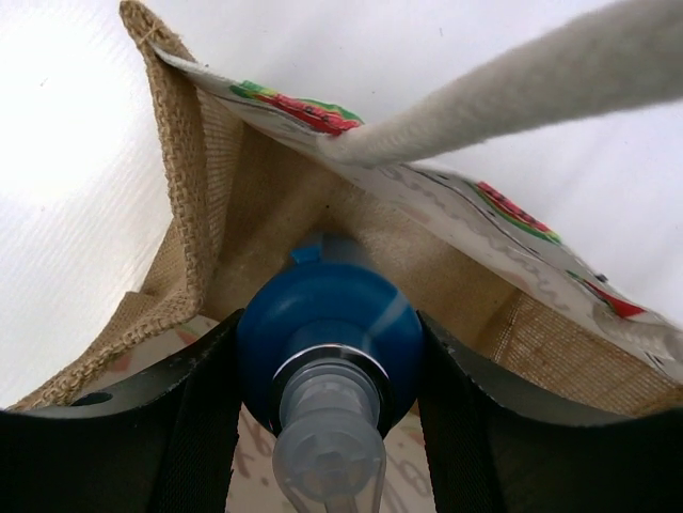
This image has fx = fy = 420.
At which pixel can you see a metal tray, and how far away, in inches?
not found
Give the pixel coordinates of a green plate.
not in frame
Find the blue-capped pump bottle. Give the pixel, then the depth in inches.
column 330, row 339, 3.8 inches
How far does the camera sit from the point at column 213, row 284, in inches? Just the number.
9.8
